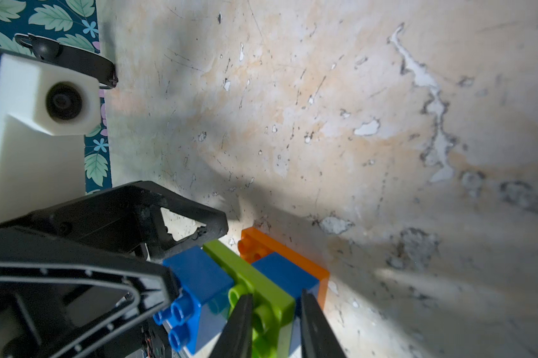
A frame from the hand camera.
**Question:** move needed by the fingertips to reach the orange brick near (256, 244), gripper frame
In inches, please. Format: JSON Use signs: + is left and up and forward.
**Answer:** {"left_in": 0.4, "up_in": 0.0, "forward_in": 1.5}

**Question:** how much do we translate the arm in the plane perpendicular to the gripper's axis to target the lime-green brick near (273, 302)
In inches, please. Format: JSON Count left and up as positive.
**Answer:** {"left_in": 0.0, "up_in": 0.5}

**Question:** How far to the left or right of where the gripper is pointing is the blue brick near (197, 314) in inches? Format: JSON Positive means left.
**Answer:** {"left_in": 1.2}

